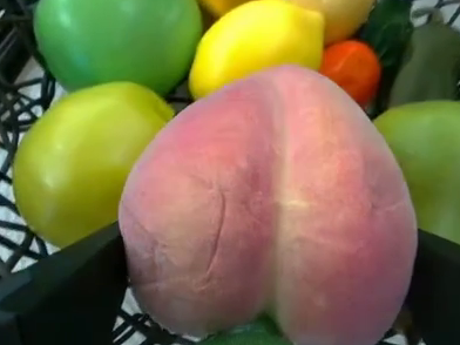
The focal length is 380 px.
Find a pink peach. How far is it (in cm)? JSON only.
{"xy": [277, 209], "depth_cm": 8.0}
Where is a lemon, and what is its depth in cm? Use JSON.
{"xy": [254, 41], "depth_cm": 16.1}
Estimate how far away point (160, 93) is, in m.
0.18
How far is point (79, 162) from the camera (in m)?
0.13
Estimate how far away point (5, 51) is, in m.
0.24
